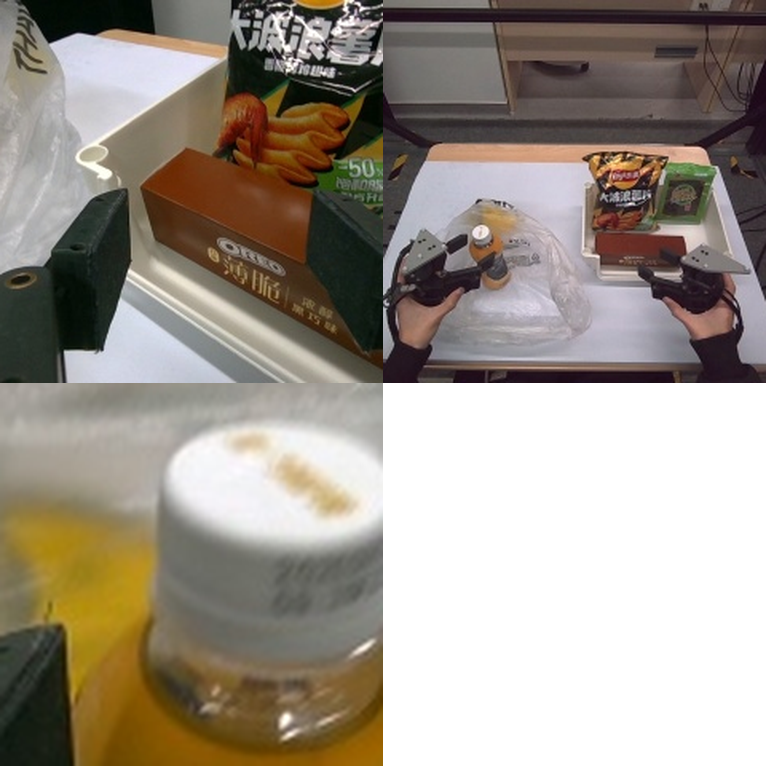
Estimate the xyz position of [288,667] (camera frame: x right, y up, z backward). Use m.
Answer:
(0.011, -0.010, -0.087)

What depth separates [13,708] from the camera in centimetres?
8.5

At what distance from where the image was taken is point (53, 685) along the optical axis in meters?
0.097

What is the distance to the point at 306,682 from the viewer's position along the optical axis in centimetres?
8.8

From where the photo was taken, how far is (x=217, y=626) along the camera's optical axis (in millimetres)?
86

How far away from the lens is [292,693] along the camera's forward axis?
0.089 m

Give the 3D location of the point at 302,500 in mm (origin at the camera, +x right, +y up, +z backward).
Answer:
(12, 8, -86)

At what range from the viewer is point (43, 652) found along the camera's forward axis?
97 mm

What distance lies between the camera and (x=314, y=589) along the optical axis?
0.082 metres

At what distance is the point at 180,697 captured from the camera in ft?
0.307

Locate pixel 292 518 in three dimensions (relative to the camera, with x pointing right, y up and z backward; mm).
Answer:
(10, 6, -83)

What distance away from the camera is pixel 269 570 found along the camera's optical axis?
81 millimetres
